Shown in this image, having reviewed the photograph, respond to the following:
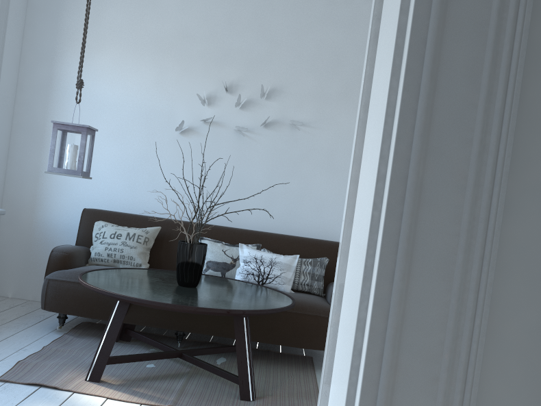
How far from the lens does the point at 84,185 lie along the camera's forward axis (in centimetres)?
499

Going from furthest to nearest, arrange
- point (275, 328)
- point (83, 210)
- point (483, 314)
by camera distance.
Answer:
point (83, 210) → point (275, 328) → point (483, 314)

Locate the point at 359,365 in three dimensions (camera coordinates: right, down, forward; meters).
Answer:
(0.14, 0.26, 0.97)

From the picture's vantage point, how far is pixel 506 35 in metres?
0.92

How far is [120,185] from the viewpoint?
4981mm

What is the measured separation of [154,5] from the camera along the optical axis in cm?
497

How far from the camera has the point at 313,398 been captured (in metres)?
3.44

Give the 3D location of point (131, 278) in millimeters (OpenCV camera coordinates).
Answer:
(-854, 462, 3697)

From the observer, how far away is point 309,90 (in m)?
4.96

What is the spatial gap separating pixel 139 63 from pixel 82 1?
0.69 m

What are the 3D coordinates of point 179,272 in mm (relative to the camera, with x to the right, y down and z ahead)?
(-545, 419, 3628)

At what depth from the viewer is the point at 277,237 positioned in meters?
4.74

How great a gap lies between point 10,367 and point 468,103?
3.07 m

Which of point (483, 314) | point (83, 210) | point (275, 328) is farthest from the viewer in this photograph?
point (83, 210)

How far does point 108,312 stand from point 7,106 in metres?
2.04

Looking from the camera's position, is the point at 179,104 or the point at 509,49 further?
the point at 179,104

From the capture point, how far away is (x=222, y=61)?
16.3 feet

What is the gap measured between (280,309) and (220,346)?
3.84ft

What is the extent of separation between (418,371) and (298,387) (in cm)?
280

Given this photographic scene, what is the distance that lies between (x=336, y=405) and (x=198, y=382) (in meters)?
2.52

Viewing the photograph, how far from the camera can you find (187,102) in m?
4.97

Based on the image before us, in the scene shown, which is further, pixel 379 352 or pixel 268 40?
pixel 268 40

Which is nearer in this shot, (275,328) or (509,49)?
(509,49)
